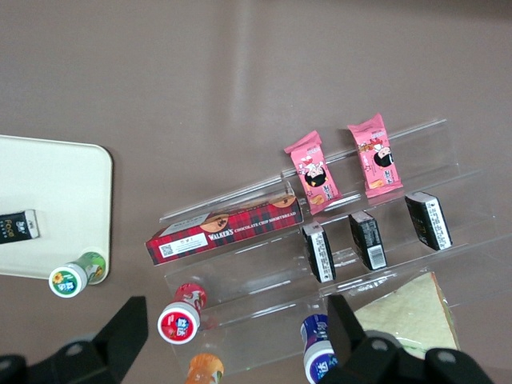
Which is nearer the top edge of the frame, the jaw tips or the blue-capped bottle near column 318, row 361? The jaw tips
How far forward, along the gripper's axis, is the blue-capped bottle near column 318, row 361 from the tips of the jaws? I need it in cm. About 17.9 centimeters
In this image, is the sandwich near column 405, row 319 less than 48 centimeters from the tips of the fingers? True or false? True
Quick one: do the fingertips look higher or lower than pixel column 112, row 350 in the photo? Higher
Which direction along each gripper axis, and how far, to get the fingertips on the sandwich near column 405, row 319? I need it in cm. 18.6 centimeters right, 12.8 centimeters down and 20.3 centimeters forward
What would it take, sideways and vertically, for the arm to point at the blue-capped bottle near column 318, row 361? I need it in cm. 7.6 centimeters right and 16.6 centimeters down
